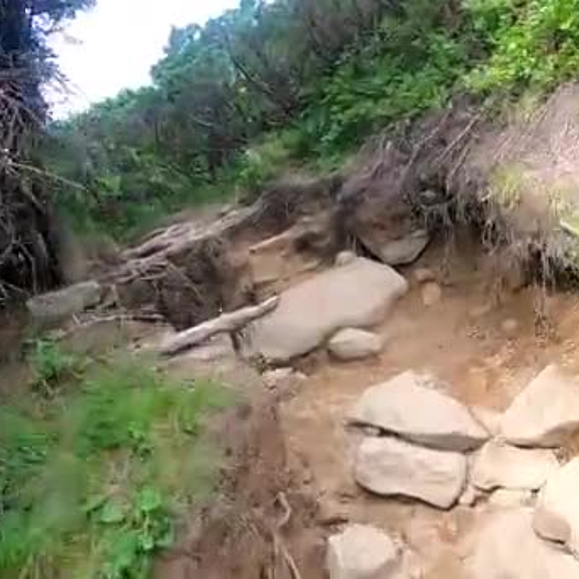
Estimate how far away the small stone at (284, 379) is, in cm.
465.2
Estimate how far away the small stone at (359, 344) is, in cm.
477.3
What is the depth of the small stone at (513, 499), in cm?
382.6
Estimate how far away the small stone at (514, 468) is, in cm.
389.3
